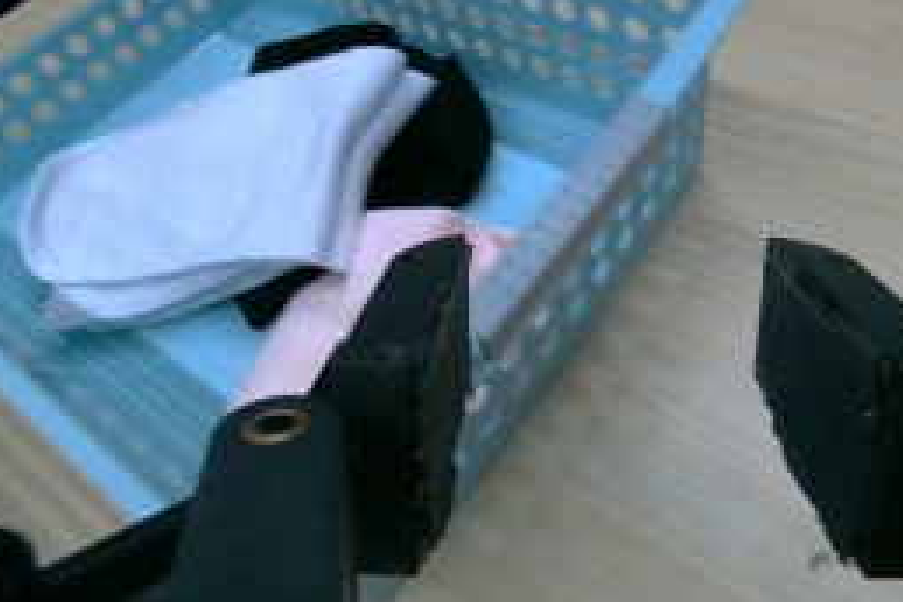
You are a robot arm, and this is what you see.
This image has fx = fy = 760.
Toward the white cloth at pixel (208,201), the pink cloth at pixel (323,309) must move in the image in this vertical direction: up.
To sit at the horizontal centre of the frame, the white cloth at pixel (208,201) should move right.
